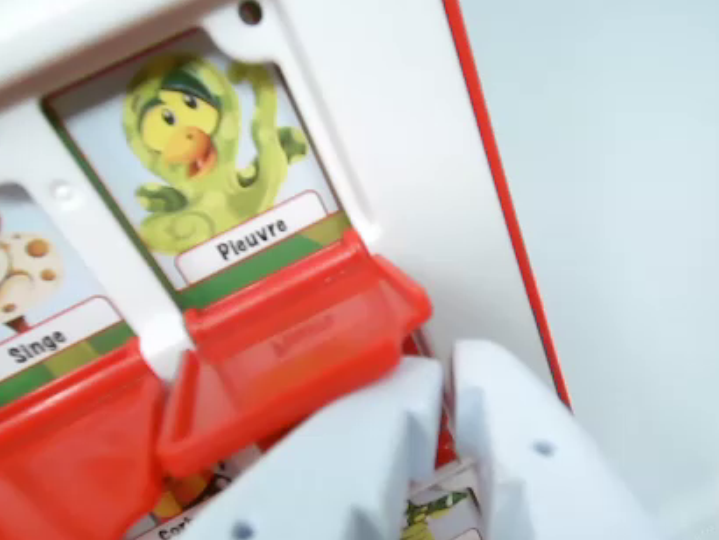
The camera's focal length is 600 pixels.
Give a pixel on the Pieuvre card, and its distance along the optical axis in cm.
<207, 156>, 7.9 centimetres
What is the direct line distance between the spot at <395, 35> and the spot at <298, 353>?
The distance is about 3.8 centimetres.
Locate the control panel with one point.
I don't see the control panel anywhere in the frame.
